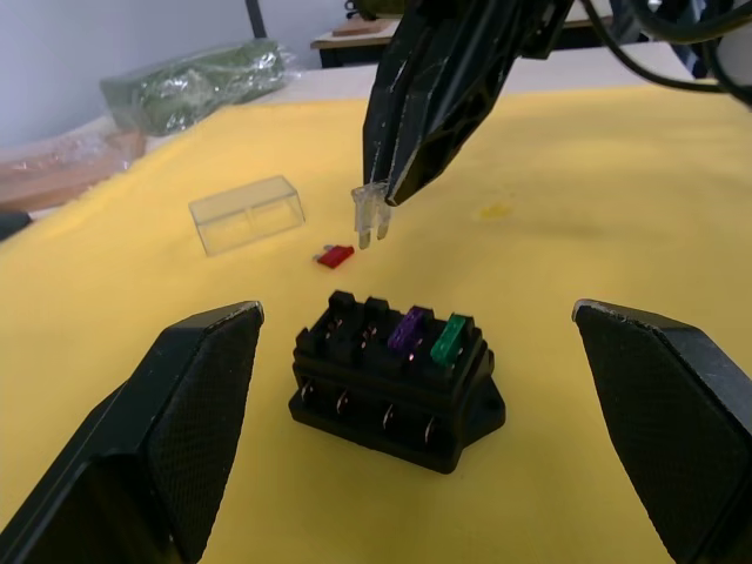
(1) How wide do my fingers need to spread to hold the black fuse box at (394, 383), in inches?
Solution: ~2.0 inches
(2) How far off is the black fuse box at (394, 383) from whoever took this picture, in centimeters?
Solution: ~14.8 centimeters
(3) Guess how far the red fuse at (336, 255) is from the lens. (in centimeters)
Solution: ~26.1 centimeters
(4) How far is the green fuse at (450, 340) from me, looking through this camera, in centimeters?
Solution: ~14.9 centimeters
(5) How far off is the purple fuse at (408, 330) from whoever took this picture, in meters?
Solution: ~0.155 meters
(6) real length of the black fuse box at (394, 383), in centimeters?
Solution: ~7.5 centimeters
